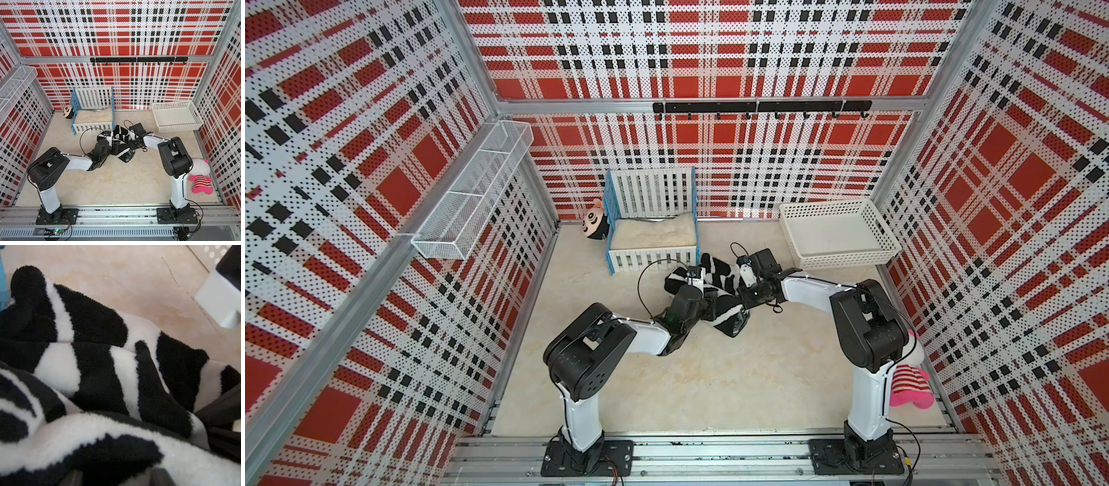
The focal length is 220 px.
Which is closer to where the photo was taken from, pixel (111, 282) or pixel (6, 297)? -> Pixel (6, 297) is closer.
Which is closer to where the photo was taken from, pixel (52, 338) or pixel (158, 284)? -> Pixel (52, 338) is closer.
Which is closer to where the photo was taken from, pixel (144, 339) or pixel (133, 306)? -> Pixel (144, 339) is closer.
Estimate depth: pixel (45, 316). -> I'd estimate 0.177 metres.
How long would a straight line from pixel (144, 339) to pixel (6, 297) be? -> I'd say 0.117 metres.
